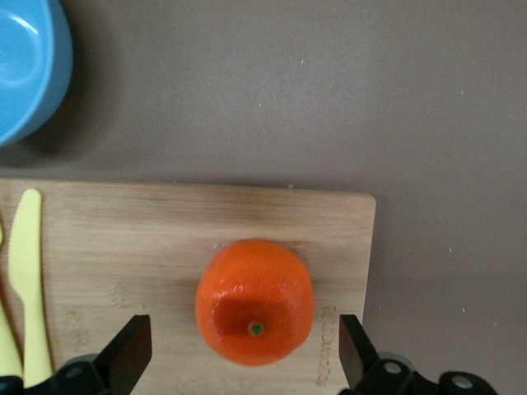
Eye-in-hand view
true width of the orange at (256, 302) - 70 mm.
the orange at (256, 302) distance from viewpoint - 174 mm.
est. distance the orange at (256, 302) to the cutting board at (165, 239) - 86 mm.
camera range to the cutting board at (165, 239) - 223 mm.
